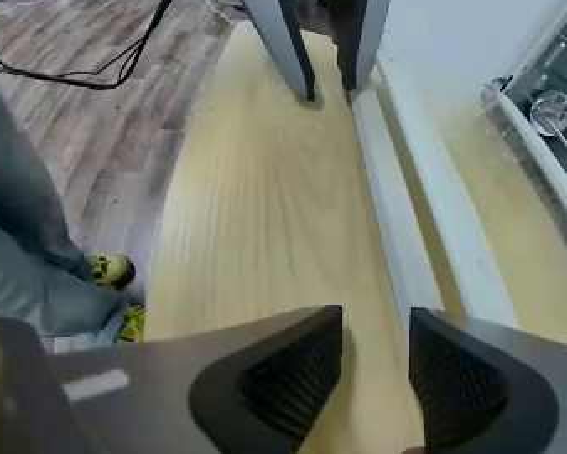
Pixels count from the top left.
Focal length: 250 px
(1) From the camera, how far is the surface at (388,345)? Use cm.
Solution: Approx. 11.5 cm
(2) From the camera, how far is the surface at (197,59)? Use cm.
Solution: Approx. 130.8 cm
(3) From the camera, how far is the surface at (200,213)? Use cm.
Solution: Approx. 14.2 cm
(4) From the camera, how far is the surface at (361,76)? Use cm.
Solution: Approx. 16.3 cm
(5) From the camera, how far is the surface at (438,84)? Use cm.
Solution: Approx. 26.9 cm
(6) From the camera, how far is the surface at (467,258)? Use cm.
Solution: Approx. 10.3 cm
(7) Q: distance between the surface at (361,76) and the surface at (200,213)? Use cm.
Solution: Approx. 14.5 cm
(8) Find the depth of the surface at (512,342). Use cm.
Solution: Approx. 5.4 cm
